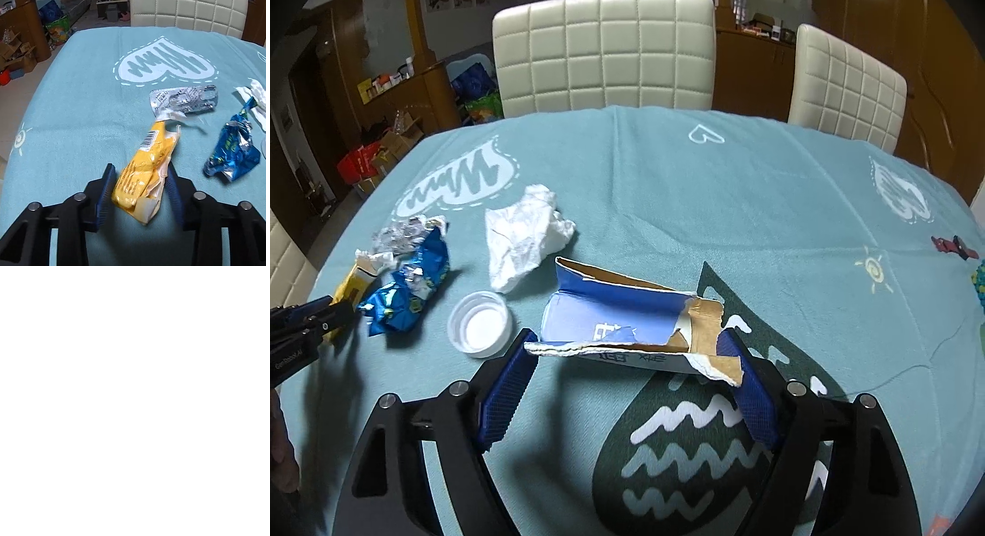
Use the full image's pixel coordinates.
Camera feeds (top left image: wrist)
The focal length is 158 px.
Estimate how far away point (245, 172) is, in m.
0.111
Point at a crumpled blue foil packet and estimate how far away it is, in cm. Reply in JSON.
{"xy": [232, 155], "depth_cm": 11.7}
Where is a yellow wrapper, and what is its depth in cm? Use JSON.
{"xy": [147, 165], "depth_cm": 11.4}
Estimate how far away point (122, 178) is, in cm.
11.4
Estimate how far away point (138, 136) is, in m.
0.157
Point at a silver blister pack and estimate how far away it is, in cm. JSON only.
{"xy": [185, 102], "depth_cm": 15.5}
